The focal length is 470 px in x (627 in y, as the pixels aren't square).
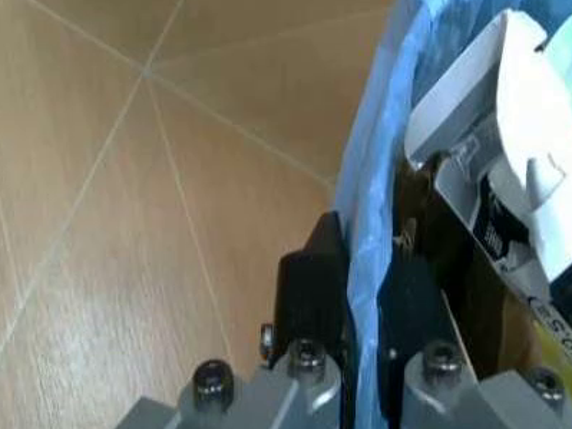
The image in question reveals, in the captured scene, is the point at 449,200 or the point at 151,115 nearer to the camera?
the point at 449,200

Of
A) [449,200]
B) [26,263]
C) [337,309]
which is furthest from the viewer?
[26,263]

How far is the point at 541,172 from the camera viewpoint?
8.5 centimetres

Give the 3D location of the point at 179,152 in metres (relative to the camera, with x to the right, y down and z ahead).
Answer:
(-0.102, -0.044, 0.460)

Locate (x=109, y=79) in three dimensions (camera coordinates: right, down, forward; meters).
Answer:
(-0.171, -0.098, 0.465)

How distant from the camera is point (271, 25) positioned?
1.742 feet

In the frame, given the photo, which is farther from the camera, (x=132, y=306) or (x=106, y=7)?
(x=106, y=7)

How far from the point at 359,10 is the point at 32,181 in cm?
38.1

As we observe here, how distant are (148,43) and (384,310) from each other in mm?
447

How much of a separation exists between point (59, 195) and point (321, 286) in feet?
1.25

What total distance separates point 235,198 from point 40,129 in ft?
0.59

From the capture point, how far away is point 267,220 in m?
0.46

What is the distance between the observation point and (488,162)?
0.391 feet

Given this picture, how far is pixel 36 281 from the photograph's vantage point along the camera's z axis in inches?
15.50

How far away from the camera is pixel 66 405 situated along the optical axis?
371 mm

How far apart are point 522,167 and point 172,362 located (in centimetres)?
36.1

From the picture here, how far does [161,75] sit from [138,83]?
0.93 inches

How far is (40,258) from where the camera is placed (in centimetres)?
40.0

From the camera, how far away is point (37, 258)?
399 mm

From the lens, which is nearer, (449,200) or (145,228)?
(449,200)

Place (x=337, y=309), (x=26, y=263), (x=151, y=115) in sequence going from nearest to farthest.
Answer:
1. (x=337, y=309)
2. (x=26, y=263)
3. (x=151, y=115)

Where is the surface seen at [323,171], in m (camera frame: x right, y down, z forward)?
(0.040, -0.033, 0.490)

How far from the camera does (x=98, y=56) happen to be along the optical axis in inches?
18.51
